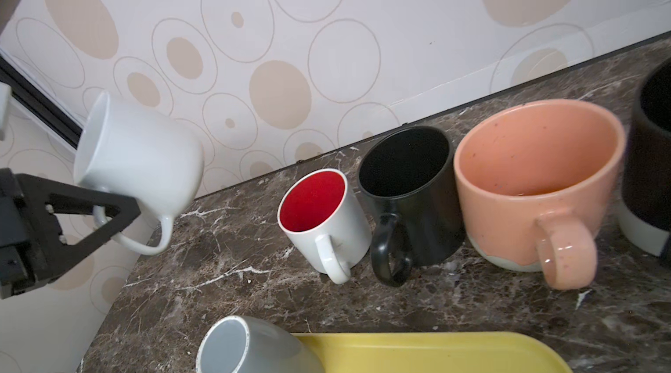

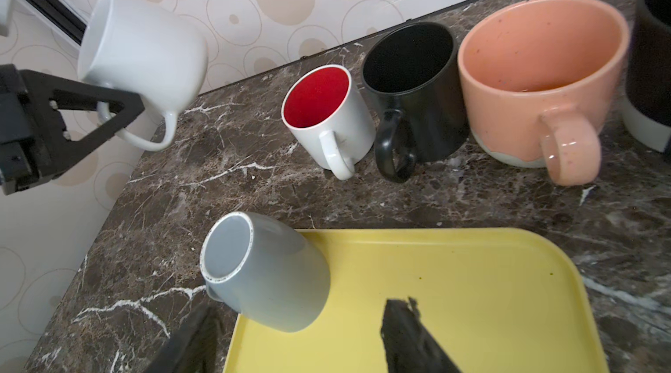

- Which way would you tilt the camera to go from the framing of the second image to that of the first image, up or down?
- Up
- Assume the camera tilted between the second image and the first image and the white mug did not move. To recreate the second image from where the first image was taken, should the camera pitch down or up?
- Down
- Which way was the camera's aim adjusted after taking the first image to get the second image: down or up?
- Down
